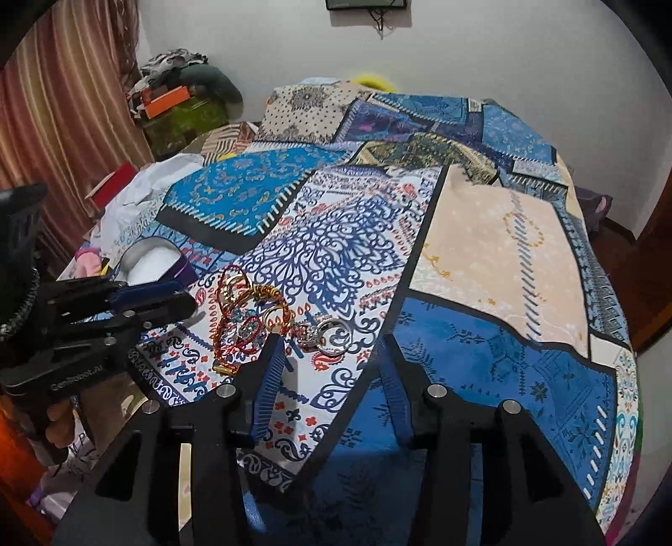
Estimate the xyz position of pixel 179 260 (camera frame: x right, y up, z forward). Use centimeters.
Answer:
(-13.6, 1.6, 21.0)

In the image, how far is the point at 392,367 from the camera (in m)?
0.094

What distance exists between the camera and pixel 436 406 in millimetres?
68

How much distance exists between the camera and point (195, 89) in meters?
1.104

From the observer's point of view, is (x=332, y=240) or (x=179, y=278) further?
(x=179, y=278)

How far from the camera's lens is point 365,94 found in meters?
0.556

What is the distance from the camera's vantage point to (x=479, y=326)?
0.438 feet

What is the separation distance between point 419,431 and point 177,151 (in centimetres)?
182.2

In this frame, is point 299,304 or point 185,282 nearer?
point 299,304

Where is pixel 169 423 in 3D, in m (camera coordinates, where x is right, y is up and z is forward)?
(-0.049, -0.045, 0.061)

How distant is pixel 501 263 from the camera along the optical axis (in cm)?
18.6

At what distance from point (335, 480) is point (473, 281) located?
0.156 m

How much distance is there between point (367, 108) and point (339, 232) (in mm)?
518

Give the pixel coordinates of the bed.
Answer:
(504, 260)

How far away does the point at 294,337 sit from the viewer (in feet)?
0.481

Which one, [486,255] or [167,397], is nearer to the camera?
[167,397]

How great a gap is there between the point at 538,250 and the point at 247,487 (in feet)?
0.951

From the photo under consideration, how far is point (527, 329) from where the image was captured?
0.450ft
